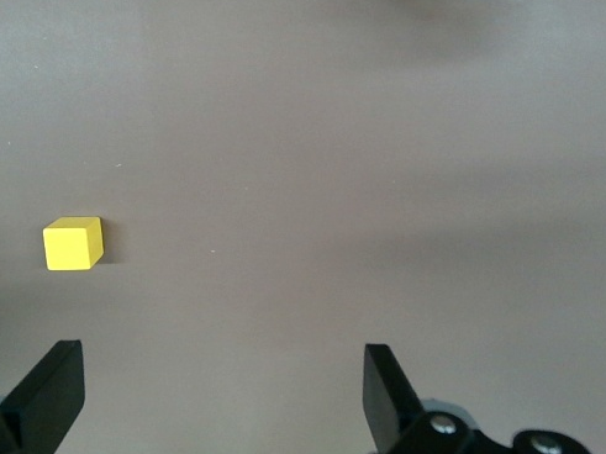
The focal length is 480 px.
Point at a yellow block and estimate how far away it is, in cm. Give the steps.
Pixel: (73, 244)
Edge pixels: (44, 245), (103, 242)
Span in the image = sqrt((103 - 44)**2 + (245 - 242)**2) = 59 px
Actual span ~ 6.6 cm
Depth = focal length * actual span / span in the image = 480 * 6.6 / 59 = 53.7 cm
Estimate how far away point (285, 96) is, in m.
0.544
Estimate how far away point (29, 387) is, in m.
0.121
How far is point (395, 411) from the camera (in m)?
0.114
